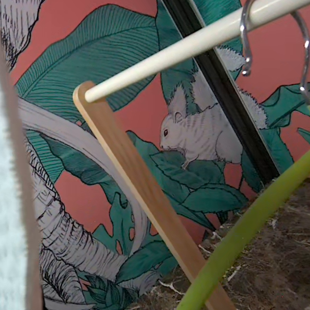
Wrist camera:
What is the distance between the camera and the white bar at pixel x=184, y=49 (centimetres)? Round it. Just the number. 27
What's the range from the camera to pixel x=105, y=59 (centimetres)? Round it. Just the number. 78
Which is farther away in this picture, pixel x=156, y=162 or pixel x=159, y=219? pixel x=156, y=162
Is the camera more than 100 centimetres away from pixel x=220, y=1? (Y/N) N
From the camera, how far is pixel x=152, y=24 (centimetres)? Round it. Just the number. 83
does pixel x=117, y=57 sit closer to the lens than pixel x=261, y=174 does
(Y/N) Y
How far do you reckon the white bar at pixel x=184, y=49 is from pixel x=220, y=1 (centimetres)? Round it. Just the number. 56
